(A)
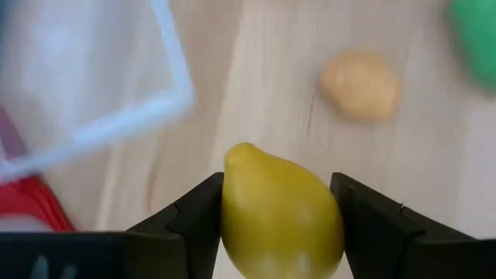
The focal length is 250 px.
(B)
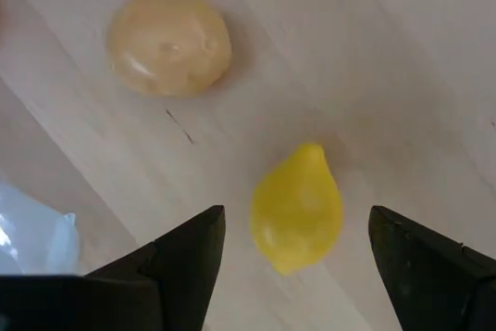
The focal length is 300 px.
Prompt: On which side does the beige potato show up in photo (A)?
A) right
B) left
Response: A

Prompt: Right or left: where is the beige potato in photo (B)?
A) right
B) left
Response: B

